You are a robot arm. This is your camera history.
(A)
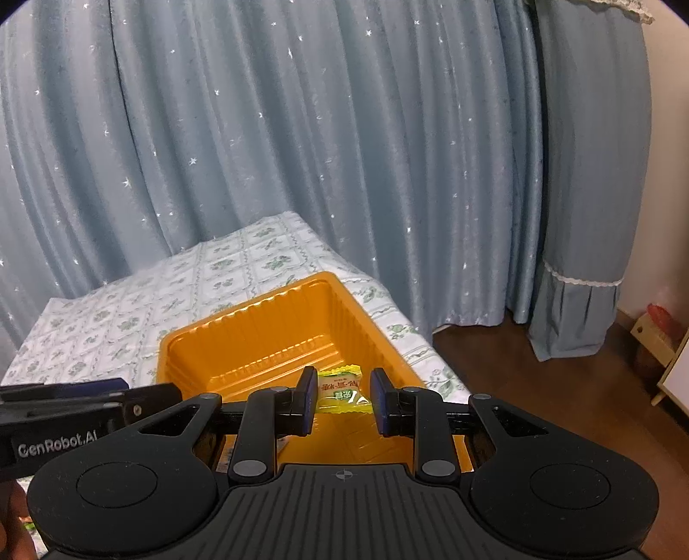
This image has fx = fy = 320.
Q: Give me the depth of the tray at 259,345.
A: Approx. 35.8 centimeters.
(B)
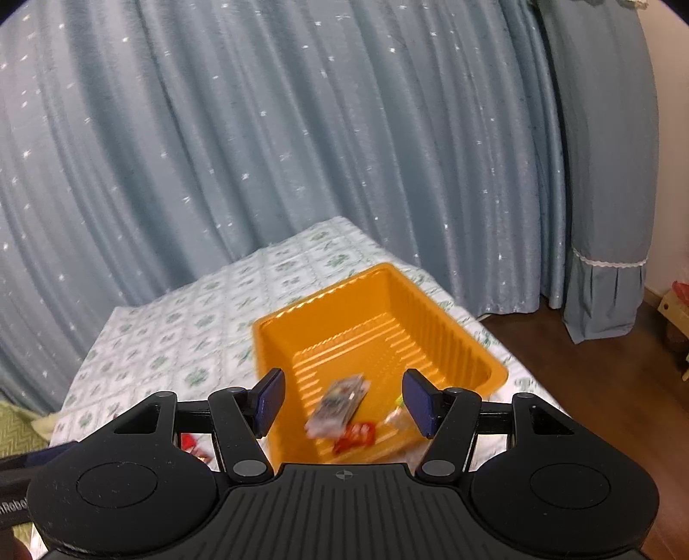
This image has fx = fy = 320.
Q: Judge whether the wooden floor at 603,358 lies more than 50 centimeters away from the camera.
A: Yes.
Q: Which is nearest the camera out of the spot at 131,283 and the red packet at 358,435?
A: The red packet at 358,435.
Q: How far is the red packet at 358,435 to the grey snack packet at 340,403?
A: Approx. 4.0 centimeters.
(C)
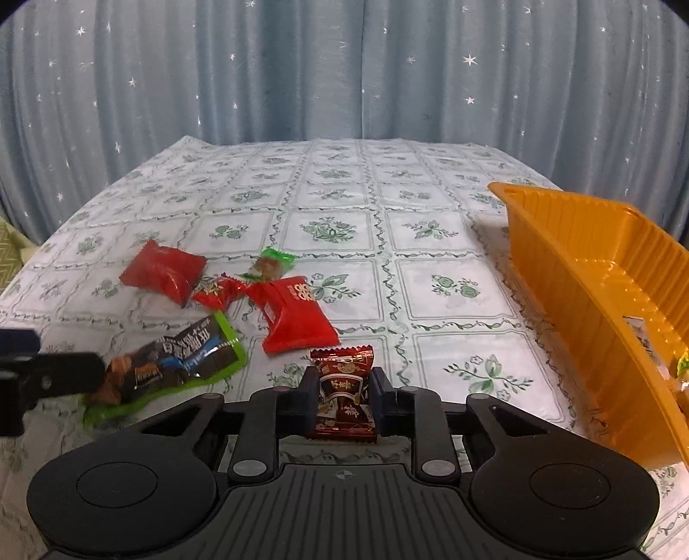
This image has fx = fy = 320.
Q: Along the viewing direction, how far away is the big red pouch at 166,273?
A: Approx. 22.1 centimeters.
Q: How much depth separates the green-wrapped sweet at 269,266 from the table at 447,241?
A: Approx. 4.8 centimeters.
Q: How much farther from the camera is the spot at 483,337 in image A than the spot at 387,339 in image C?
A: 113.0 centimeters.
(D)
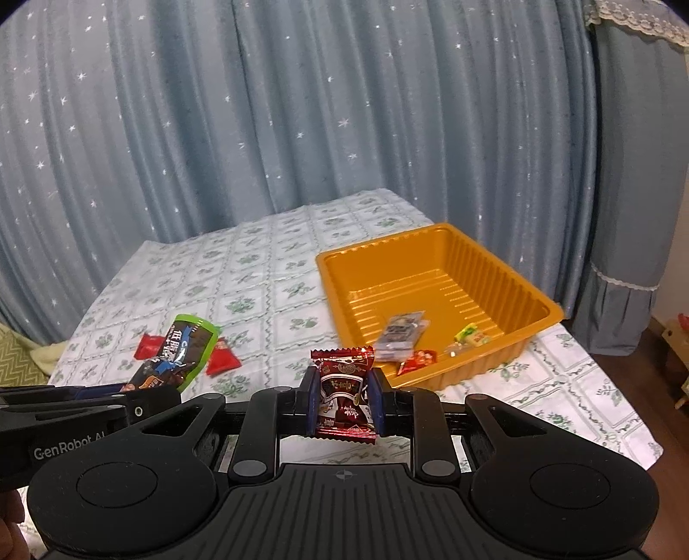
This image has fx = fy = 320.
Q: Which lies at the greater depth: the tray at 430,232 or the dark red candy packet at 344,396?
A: The tray.
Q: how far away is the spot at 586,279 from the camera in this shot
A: Approx. 110.9 centimeters.
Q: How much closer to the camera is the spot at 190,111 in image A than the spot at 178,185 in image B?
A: 9.9 centimeters.
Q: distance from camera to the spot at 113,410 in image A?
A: Approx. 10.7 centimeters.
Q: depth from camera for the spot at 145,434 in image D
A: Approx. 6.1 centimeters.
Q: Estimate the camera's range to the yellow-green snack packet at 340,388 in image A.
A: Approx. 13.2 centimeters.
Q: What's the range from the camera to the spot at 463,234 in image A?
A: Approx. 113.7 centimeters.
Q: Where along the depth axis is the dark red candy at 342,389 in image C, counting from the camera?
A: Approx. 12.9 centimeters.
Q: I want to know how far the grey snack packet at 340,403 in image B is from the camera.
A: Approx. 32.1 centimeters.
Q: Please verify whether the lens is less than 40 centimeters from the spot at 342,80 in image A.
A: No.
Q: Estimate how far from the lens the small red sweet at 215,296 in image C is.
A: Approx. 20.8 centimeters.
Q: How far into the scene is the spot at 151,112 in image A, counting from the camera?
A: Approx. 57.1 centimeters.
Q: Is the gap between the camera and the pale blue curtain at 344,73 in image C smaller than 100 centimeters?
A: Yes.
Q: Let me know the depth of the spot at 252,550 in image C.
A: Approx. 3.6 centimeters.
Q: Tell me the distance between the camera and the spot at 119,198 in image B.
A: Approx. 73.5 centimeters.
